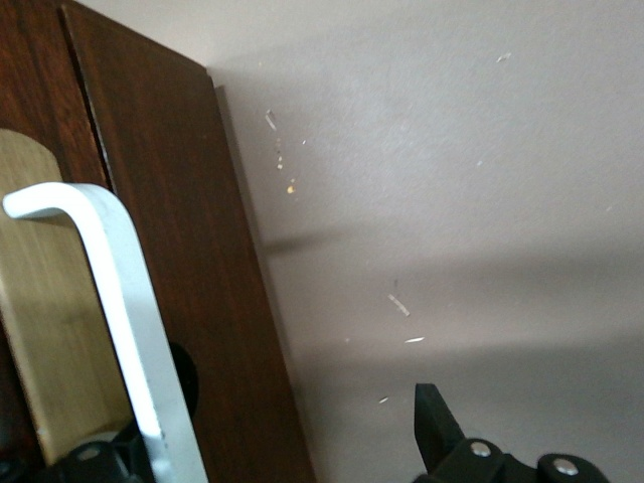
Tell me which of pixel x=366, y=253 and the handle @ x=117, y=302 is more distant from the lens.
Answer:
Looking at pixel x=366, y=253 and the handle @ x=117, y=302, the one further back is pixel x=366, y=253.
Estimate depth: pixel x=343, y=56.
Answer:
The distance between the lens and pixel x=343, y=56 is 22.9 centimetres.
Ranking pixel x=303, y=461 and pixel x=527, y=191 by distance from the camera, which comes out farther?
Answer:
Of pixel x=303, y=461 and pixel x=527, y=191, the more remote from the camera is pixel x=303, y=461.
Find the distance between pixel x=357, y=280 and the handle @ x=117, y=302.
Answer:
The segment joining pixel x=357, y=280 and the handle @ x=117, y=302 has a length of 15.6 centimetres.
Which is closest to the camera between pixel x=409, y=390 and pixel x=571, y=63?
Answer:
Checking pixel x=409, y=390 against pixel x=571, y=63, the one with less depth is pixel x=571, y=63.
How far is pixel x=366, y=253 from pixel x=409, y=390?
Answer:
From pixel x=366, y=253 to pixel x=409, y=390 it is 9.2 centimetres.
